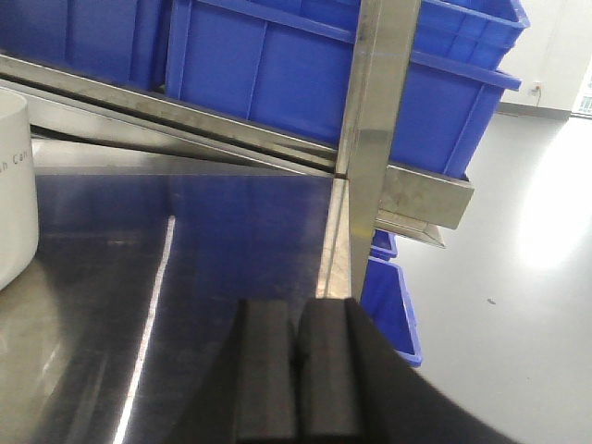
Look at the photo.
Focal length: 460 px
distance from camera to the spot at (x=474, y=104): 0.61 m
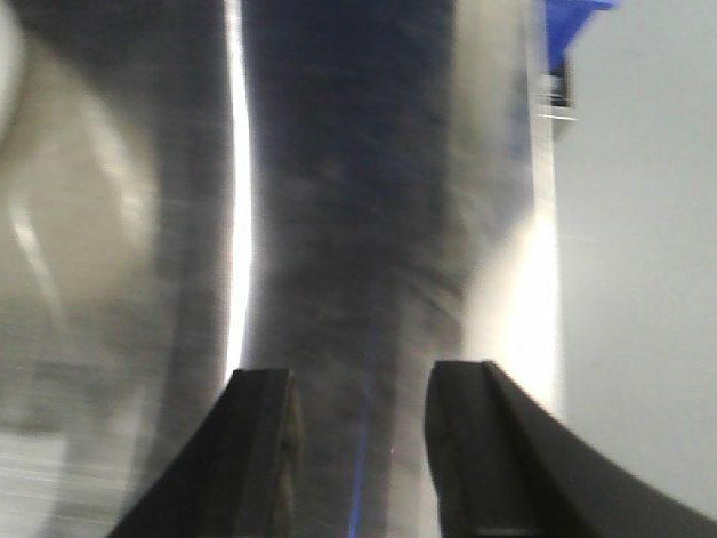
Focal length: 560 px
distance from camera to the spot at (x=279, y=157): 0.24 m
